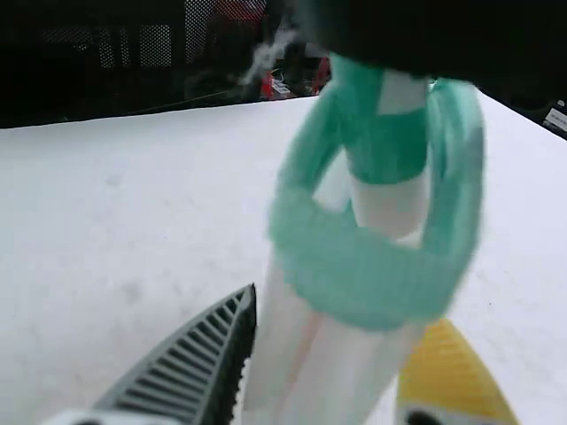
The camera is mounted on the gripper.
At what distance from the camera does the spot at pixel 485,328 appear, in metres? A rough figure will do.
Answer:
0.31 metres
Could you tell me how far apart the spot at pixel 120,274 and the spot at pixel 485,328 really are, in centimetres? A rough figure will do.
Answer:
28 centimetres
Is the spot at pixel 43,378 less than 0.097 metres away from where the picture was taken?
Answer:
no
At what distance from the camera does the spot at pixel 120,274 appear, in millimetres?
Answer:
304 millimetres
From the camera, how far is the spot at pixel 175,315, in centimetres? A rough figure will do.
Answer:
28 centimetres
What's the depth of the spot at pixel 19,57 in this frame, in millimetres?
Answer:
505 millimetres
